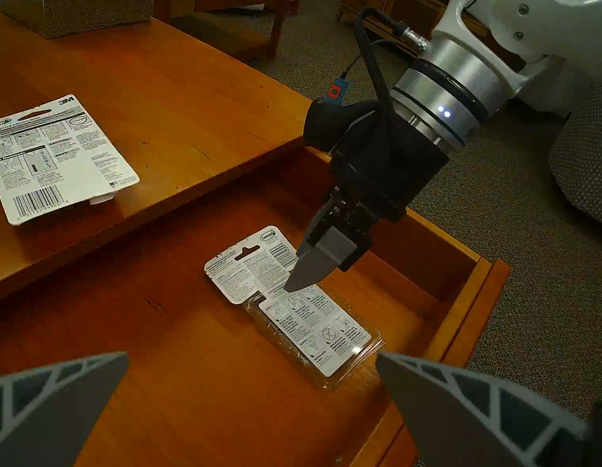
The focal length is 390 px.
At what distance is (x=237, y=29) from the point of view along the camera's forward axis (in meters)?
2.451

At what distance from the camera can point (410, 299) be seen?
1.521 ft

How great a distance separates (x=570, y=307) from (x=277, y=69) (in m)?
1.857

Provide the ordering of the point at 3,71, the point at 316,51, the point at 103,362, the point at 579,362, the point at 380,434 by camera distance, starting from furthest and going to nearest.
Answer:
the point at 316,51 → the point at 579,362 → the point at 3,71 → the point at 380,434 → the point at 103,362

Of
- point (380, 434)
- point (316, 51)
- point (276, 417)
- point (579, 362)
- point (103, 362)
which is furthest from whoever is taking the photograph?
point (316, 51)

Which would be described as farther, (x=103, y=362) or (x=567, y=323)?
(x=567, y=323)

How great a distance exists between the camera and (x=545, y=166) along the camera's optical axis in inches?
88.43

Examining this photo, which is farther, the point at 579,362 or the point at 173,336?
the point at 579,362

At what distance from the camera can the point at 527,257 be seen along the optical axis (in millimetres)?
1531

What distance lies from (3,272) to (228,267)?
0.668 ft

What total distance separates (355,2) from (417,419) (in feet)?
12.077

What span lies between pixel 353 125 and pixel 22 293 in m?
0.339

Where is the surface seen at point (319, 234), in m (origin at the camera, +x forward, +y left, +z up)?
(0.294, -0.015, -0.001)

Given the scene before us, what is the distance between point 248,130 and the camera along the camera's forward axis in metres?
0.439

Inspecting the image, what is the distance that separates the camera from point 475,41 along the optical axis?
26.7 centimetres

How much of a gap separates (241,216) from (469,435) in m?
0.431

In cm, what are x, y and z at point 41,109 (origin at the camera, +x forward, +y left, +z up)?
(33.5, 25.0, 12.5)

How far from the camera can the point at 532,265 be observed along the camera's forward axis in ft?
4.935

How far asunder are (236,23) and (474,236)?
6.918 feet

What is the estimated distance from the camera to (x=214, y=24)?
2.434m

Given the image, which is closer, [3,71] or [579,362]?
[3,71]

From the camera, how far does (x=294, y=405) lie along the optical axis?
1.080 feet

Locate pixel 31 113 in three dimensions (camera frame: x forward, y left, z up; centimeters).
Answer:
(32.7, 25.6, 11.9)
